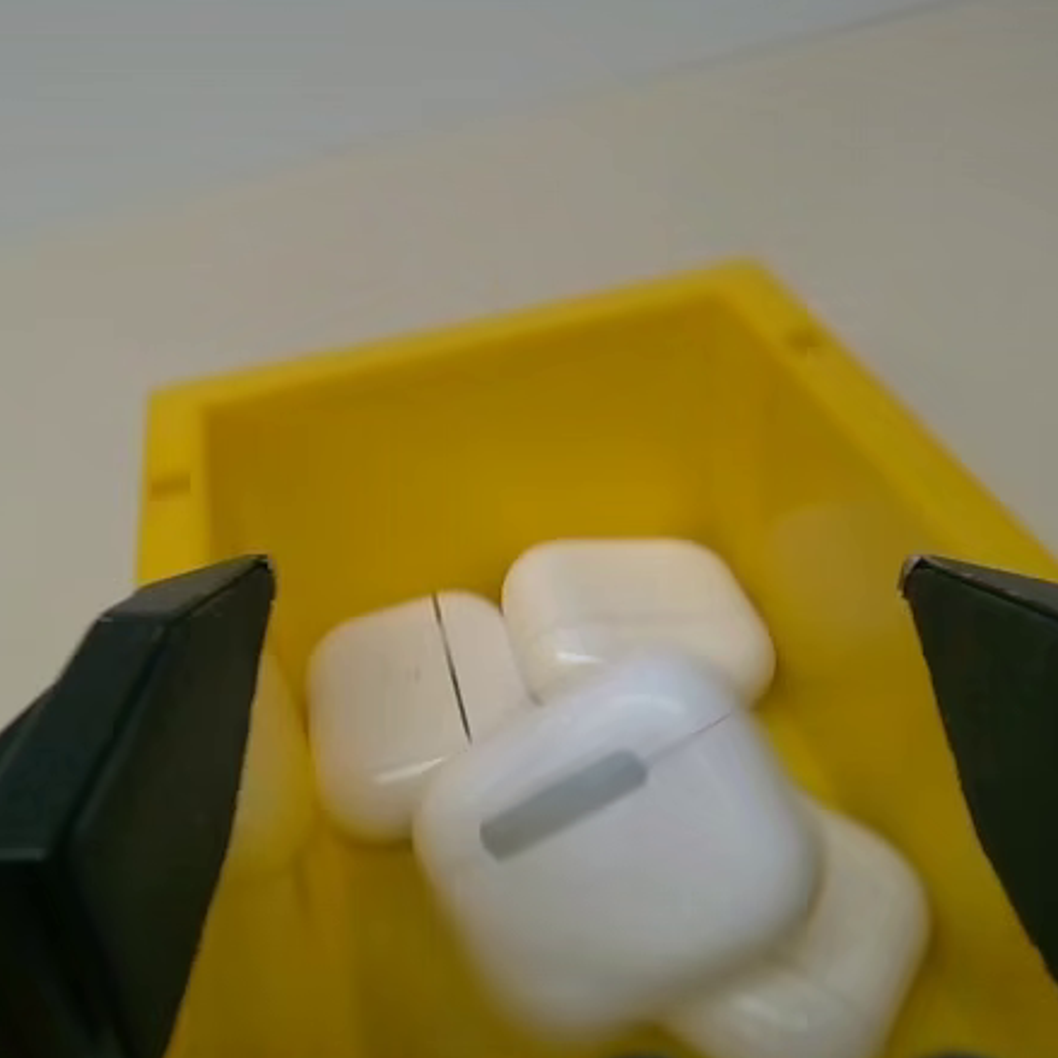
Before the grasp: does the white case at (x=620, y=847) fit within a 3 cm grip aperture?
1) Yes
2) No
2
Give me the depth of the white case at (x=620, y=847).
1) 27 cm
2) 14 cm
3) 7 cm
2
